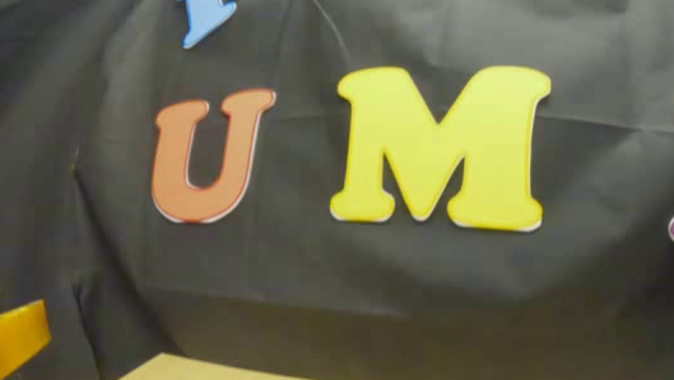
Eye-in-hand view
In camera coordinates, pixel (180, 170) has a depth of 34 in.
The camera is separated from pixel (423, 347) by 26 in.
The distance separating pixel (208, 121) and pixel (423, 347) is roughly 27 in.
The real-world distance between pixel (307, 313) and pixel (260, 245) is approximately 7 in.
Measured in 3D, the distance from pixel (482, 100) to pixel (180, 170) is 24 in.
